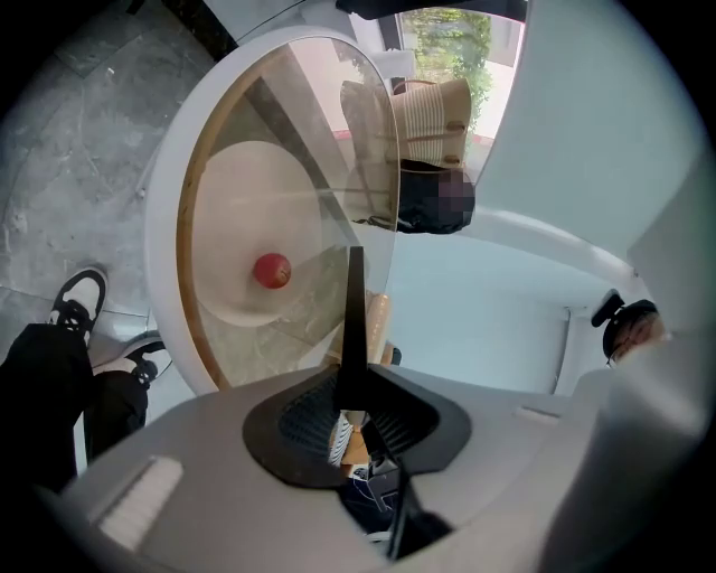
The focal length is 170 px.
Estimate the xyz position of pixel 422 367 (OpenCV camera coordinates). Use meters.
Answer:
(0.731, 0.917, 1.699)

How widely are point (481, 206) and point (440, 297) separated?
3.819 feet

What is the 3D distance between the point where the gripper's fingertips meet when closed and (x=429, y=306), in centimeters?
187.2

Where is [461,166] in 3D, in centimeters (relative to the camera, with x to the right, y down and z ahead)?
(39.3, -44.8, 49.3)

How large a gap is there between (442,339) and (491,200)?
57.15 inches

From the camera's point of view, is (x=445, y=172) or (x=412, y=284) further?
(x=412, y=284)

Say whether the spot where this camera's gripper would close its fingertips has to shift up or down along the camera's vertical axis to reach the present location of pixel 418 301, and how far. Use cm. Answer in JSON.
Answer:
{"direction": "down", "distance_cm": 12.9}

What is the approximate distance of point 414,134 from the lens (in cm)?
40.6

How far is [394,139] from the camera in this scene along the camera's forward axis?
325 mm

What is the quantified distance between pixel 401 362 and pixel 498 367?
3.710ft

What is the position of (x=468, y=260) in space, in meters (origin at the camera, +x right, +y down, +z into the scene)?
(0.835, -0.190, 1.121)

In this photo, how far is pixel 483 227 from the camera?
792 millimetres

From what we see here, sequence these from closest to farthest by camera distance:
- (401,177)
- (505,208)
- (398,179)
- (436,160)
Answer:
1. (398,179)
2. (436,160)
3. (401,177)
4. (505,208)

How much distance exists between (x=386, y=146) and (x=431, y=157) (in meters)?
0.265

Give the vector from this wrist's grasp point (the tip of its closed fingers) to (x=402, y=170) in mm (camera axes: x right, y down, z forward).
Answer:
(177, -523, 487)

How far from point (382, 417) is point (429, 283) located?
75.96 inches

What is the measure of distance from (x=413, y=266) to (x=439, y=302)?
51.3 centimetres

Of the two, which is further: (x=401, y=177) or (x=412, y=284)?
(x=412, y=284)

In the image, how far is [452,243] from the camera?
3.448 ft

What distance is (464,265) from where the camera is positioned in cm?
121.6

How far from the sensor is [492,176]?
572mm

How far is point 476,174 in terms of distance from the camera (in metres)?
0.647

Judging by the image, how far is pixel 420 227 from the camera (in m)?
0.730

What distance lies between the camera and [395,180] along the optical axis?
0.452 metres

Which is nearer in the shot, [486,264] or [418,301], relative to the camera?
[486,264]

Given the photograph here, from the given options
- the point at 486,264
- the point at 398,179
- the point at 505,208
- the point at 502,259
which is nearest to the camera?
the point at 398,179
